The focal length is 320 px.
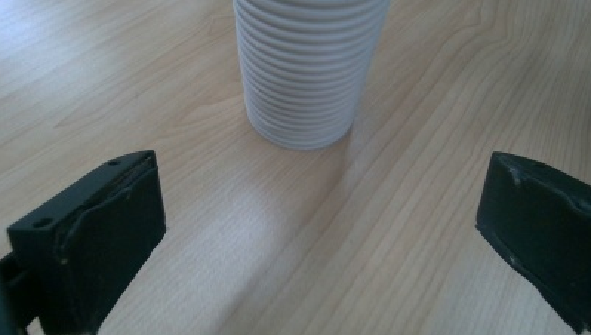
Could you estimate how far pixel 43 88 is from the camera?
8.51 inches

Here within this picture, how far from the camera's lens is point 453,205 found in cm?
18.4

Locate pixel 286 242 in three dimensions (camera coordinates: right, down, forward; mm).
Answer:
(-5, 39, 169)

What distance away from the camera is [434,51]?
255mm

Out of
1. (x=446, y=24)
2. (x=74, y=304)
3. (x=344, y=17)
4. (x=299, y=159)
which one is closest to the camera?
(x=74, y=304)

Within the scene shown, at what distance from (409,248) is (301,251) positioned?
58 millimetres

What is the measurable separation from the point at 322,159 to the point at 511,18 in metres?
0.238

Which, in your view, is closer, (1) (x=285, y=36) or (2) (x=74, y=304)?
(2) (x=74, y=304)

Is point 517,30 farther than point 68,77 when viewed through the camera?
Yes

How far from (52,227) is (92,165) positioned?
151mm

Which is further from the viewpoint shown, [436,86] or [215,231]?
[436,86]

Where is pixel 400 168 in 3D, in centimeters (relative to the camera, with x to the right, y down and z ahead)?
(6.5, 0.0, 19.6)

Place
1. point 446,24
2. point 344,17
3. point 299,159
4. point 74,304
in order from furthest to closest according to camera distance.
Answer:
point 446,24, point 299,159, point 344,17, point 74,304

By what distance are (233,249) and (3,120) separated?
169mm

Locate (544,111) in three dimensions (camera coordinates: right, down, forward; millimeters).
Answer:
(179, -40, 226)

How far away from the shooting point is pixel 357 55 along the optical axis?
0.148 meters

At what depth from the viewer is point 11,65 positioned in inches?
8.87

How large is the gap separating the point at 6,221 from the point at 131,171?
0.473 ft

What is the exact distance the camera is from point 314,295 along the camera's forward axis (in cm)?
15.6

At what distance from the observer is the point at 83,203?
0.210 ft

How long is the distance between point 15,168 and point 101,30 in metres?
0.125

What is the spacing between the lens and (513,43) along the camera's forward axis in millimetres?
265

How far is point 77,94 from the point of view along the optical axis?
0.215 meters
